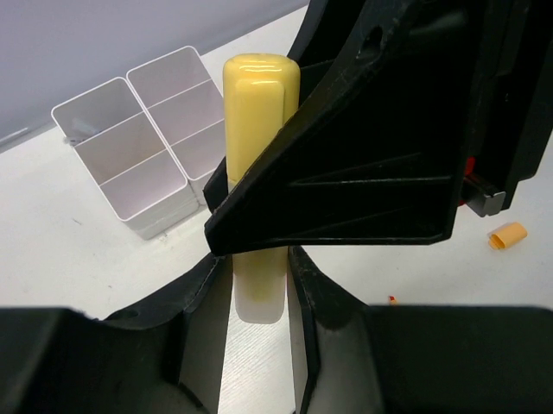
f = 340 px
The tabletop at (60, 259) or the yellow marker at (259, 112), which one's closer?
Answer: The yellow marker is closer to the camera.
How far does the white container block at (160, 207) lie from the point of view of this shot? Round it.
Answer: That's 0.42 m.
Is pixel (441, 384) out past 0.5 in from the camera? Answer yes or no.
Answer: Yes.
